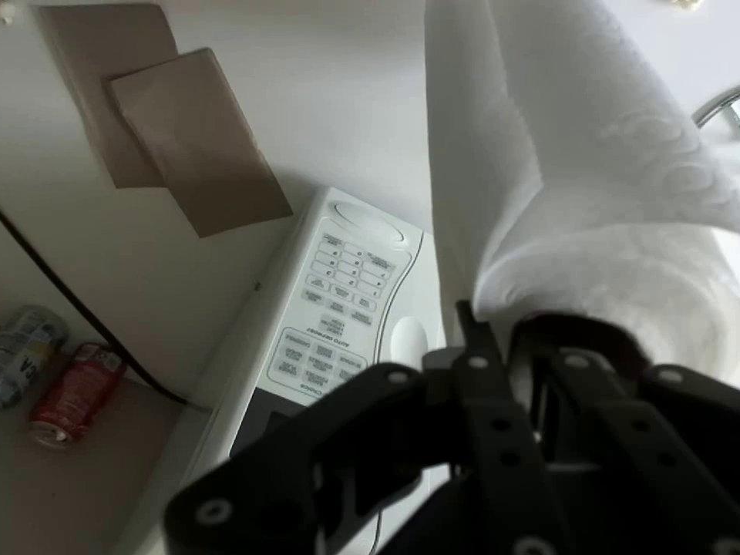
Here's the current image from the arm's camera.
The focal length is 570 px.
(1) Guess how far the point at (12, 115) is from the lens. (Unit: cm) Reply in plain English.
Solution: Depth: 51.9 cm.
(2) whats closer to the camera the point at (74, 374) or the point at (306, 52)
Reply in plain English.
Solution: It looks like the point at (306, 52) is nearer.
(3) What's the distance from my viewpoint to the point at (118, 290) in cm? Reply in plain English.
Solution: The depth is 64.4 cm.
